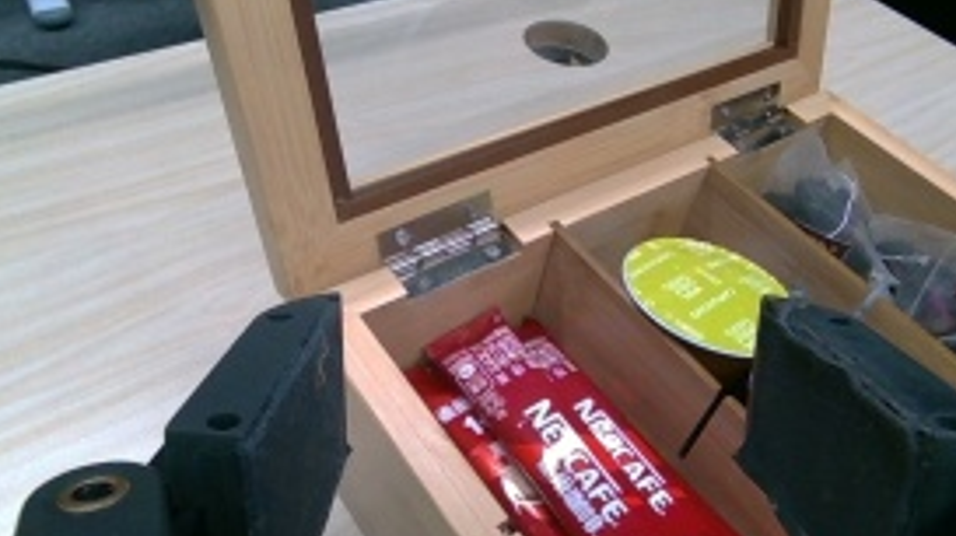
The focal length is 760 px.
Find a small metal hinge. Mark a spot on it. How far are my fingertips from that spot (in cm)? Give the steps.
Where the fingertips would meet: pixel (551, 365), depth ≈ 11.4 cm
Small metal hinge: pixel (453, 239), depth ≈ 21.9 cm
Forward = object depth - fingertip depth = 21.9 - 11.4 = 10.5 cm
Right of the fingertips ≈ -1.9 cm
Down from the fingertips ≈ -2.9 cm
Straight-line distance = √(forward² + right² + down²) = √(10.5² + (-1.9)² + (-2.9)²) = 11.1 cm
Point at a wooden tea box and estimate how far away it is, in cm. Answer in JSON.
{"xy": [544, 99], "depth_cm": 23.4}
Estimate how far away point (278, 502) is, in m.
0.08
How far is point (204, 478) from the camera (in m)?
0.07
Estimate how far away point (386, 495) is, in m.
0.20
